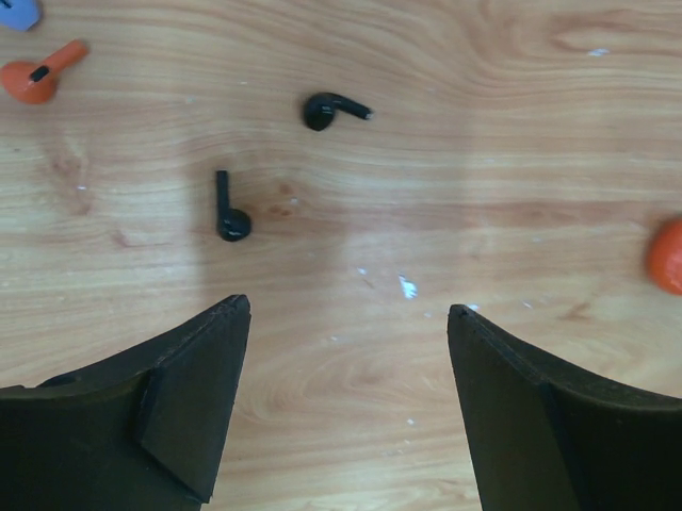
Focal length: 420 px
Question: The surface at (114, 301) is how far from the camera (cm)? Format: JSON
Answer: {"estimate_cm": 19.5}

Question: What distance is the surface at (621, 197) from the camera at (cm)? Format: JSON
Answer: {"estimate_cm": 24.5}

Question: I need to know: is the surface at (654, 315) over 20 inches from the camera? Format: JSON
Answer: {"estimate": false}

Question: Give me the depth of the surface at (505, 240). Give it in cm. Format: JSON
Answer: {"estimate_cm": 23.4}

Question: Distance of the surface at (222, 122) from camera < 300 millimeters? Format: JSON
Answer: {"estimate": true}

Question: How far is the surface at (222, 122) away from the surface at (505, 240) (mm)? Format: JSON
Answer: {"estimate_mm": 161}

